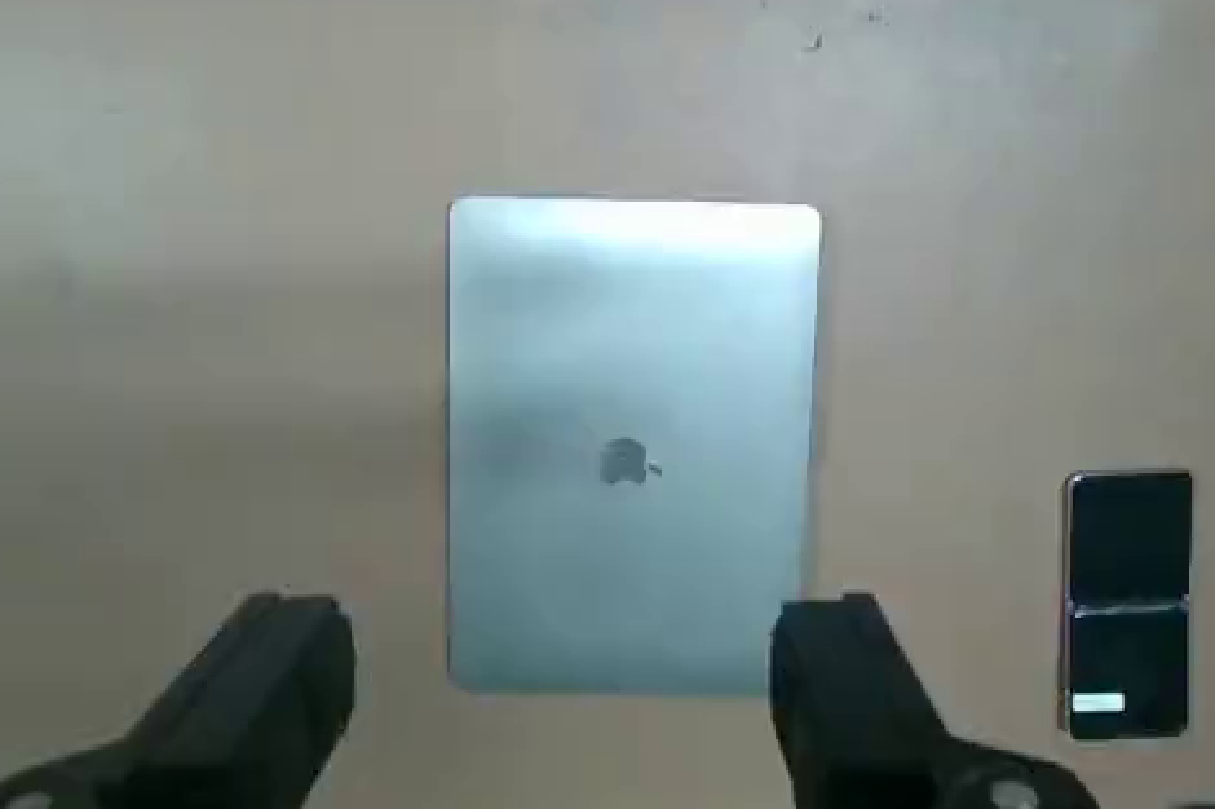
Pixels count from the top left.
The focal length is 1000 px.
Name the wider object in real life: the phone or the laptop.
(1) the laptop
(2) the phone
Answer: (1)
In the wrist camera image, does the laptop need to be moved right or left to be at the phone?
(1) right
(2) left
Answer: (1)
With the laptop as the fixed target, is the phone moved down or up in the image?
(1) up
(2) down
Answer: (1)
